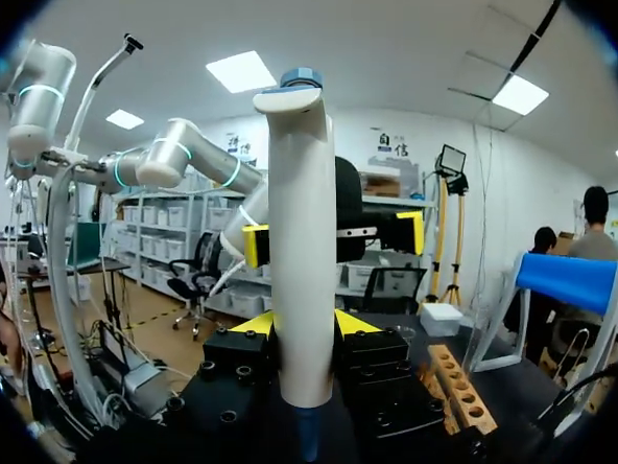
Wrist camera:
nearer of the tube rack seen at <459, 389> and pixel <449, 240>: tube rack seen at <459, 389>
